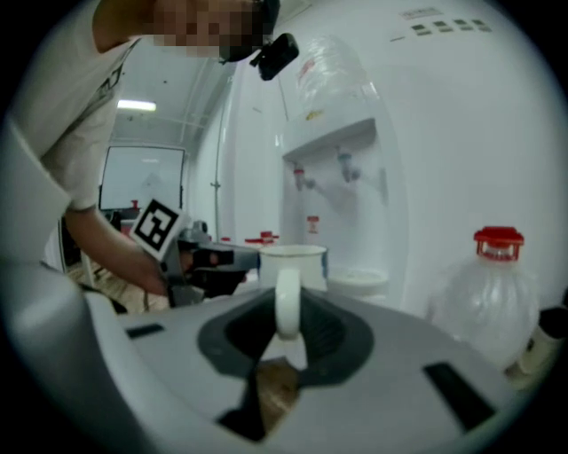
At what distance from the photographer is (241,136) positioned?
2.396 ft

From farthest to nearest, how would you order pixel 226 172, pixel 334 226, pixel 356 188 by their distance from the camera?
pixel 226 172 > pixel 334 226 > pixel 356 188

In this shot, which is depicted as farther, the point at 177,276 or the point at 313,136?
the point at 313,136

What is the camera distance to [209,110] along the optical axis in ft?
7.53

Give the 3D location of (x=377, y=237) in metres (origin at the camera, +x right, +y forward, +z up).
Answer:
(0.164, 0.214, -0.023)

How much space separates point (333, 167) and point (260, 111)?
0.95 m

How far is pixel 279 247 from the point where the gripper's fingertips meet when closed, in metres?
0.05

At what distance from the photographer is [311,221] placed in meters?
0.32

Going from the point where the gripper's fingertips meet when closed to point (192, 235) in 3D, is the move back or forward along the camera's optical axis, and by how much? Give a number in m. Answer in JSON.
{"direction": "forward", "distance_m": 0.059}

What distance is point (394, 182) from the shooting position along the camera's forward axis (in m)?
0.17

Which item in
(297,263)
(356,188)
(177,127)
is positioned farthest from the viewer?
(177,127)

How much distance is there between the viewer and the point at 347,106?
199mm

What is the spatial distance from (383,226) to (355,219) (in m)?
0.06

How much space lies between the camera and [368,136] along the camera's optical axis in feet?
0.68

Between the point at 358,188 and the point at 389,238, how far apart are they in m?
0.11

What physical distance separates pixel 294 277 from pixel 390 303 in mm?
204

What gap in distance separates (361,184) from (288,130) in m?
0.24

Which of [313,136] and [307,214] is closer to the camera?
[313,136]

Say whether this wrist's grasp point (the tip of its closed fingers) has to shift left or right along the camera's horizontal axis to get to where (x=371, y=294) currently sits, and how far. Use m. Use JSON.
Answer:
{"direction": "right", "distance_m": 0.155}

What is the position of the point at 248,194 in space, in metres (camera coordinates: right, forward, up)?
(-0.228, 0.761, 0.175)

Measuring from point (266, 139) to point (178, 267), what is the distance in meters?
0.91

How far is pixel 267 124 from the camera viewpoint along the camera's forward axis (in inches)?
31.26

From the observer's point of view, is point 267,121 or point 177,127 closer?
point 267,121

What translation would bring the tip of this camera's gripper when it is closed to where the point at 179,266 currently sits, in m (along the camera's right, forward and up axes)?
(-0.121, 0.024, 0.003)

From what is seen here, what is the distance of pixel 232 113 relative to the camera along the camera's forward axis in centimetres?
68.0

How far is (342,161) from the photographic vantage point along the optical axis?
0.692 ft

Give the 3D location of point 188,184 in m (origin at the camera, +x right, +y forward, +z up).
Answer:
(-3.025, 3.492, 1.217)
